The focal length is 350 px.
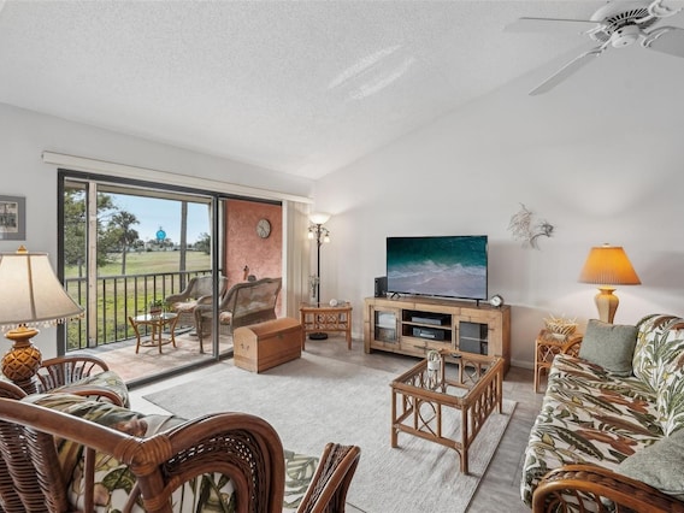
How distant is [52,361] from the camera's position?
2.12m

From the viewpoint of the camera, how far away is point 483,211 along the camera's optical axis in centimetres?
382

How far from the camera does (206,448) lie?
0.62 metres

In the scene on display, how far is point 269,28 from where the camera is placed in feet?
7.80

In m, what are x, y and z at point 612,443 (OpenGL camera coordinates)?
(1.22, -0.85, -1.58)

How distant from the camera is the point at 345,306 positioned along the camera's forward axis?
4422 millimetres

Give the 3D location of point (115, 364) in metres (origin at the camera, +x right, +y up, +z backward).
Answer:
(-2.34, -1.11, -3.67)

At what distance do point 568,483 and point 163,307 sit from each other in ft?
13.7

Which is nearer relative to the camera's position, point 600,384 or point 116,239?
point 600,384

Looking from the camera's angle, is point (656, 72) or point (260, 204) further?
point (260, 204)

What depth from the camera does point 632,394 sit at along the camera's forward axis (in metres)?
2.06

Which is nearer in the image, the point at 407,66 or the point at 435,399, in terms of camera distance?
the point at 435,399

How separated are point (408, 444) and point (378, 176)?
10.6 ft

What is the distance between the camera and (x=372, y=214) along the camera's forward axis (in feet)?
15.1

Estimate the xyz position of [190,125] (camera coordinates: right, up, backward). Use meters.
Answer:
(-1.35, 1.17, -3.18)

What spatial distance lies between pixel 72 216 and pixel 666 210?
5.44 m

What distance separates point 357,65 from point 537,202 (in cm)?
219

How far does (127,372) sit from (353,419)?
92.6 inches

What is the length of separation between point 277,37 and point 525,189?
8.88ft

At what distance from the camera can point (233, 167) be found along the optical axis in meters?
4.01

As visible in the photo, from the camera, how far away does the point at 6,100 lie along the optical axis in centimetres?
244

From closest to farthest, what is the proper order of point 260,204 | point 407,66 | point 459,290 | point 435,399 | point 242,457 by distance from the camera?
point 242,457, point 435,399, point 407,66, point 459,290, point 260,204

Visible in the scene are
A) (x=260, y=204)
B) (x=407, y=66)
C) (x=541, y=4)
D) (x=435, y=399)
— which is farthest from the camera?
(x=260, y=204)
